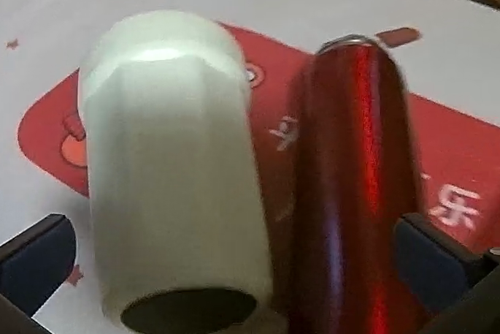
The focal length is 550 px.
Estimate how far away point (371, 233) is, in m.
0.19
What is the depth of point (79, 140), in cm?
28.5
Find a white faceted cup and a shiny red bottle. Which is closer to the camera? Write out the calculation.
White faceted cup: pixel (173, 166), depth ≈ 18.7 cm
Shiny red bottle: pixel (355, 180), depth ≈ 21.1 cm
Compare the depths: 18.7 < 21.1
Closer: white faceted cup
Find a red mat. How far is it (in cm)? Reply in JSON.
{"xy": [479, 158], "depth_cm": 27.4}
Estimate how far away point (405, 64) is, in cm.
33.6
